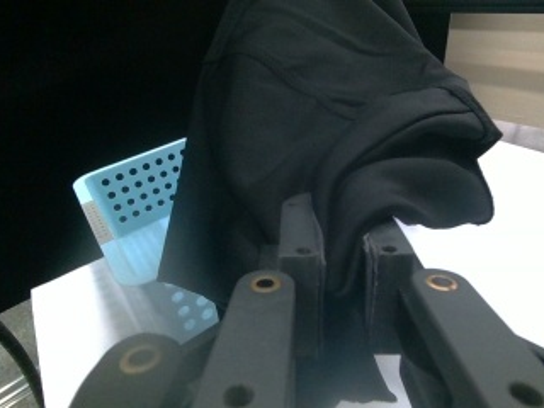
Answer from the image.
Query: So how far away from us is the surface at x=70, y=242 in this picture, in cm?
Result: 107.9 centimetres.
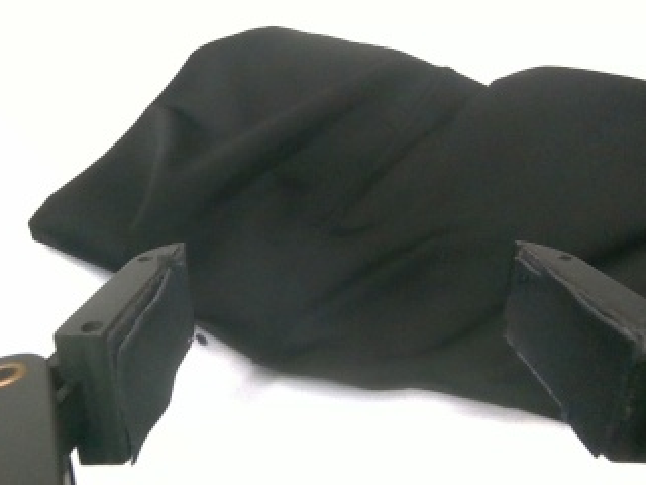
Query: So how far away from us is the surface at x=386, y=63 in this picture, in cm?
Result: 22.4 centimetres.
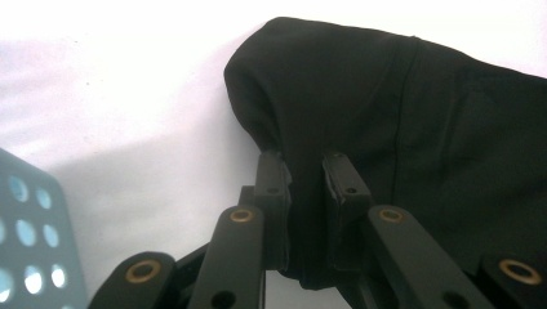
Query: So how far away from us is the surface at x=302, y=254 in this picture, in cm?
Result: 9.5 centimetres.
